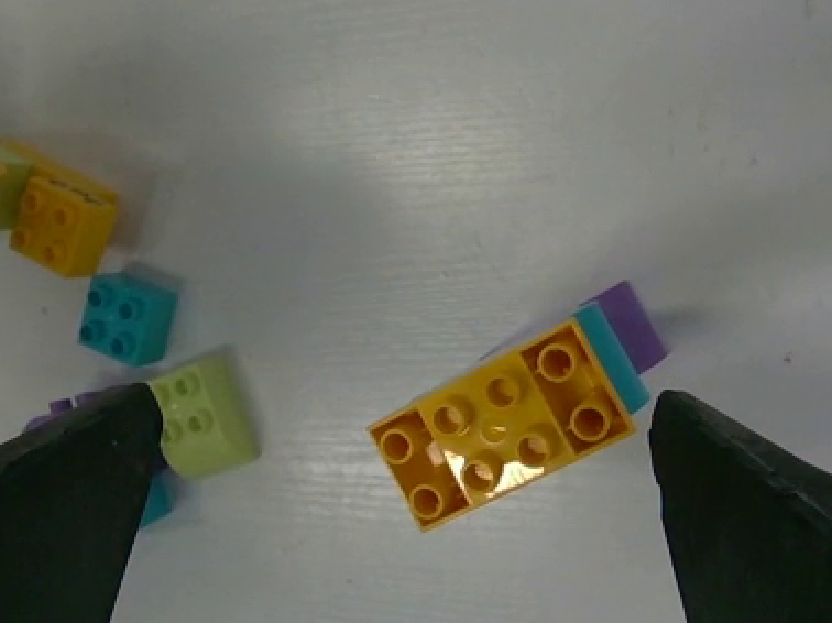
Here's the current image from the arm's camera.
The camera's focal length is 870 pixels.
How much is the width of the small teal brick at pixel <128, 318>, in centimetres? No need to be exact. Write numbers in words. Answer: four centimetres
Before I do anything, I need to know how wide the yellow brick at pixel <533, 410> is. Answer in centimetres. No need to be exact. Write numbers in words. Answer: three centimetres
Which has the larger distance to the camera, the yellow brick at pixel <533, 410> or the small teal brick at pixel <128, 318>? Answer: the small teal brick
Estimate the actual length of the yellow brick at pixel <533, 410>. Answer in centimetres. No need to be exact. Write numbers in words. Answer: six centimetres
The small teal brick at pixel <128, 318> is how far from the yellow brick at pixel <533, 410>, in centimetres? No need to be exact. Write numbers in words. Answer: twenty-one centimetres
